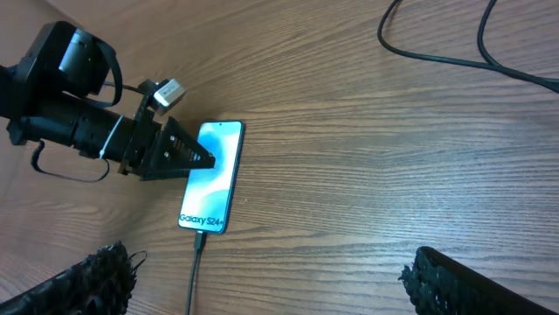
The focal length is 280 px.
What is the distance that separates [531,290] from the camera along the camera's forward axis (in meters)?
0.214

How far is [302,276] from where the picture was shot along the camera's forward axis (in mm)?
301

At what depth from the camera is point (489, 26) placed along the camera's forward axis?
0.292 meters

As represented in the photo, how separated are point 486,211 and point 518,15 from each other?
202 mm

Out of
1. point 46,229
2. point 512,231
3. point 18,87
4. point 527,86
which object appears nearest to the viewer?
point 512,231

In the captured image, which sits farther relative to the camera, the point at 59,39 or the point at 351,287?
the point at 59,39

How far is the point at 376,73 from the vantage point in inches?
13.31

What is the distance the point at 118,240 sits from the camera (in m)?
0.467

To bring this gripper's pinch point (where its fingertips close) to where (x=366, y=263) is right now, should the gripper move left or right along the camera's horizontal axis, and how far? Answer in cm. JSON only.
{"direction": "right", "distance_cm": 8.8}

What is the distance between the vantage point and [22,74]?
28.3 centimetres

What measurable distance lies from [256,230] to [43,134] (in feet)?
0.848

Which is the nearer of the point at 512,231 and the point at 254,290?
the point at 512,231

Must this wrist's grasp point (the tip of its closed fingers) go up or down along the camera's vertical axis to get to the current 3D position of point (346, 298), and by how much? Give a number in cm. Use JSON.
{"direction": "down", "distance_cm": 10.3}

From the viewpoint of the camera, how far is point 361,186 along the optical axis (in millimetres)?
302

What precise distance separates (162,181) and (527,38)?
493 millimetres

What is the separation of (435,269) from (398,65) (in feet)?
0.975

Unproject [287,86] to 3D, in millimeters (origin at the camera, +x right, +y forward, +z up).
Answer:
(15, 398, 98)

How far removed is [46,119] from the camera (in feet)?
0.983

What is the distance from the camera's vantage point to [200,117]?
46.8 cm

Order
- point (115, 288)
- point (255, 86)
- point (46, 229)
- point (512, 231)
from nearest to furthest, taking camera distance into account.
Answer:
point (115, 288) → point (512, 231) → point (255, 86) → point (46, 229)

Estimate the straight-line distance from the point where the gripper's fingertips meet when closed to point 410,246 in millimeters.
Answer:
214

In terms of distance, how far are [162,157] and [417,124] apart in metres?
0.289

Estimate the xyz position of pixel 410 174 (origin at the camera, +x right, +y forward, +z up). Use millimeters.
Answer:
(134, 282, -18)

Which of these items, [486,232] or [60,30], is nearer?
[486,232]

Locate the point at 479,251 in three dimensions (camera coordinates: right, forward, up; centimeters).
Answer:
(17.1, 23.6, -8.0)

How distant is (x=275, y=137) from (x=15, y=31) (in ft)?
3.023

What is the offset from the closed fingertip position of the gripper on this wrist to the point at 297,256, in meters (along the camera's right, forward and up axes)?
(0.023, 0.216, -0.075)
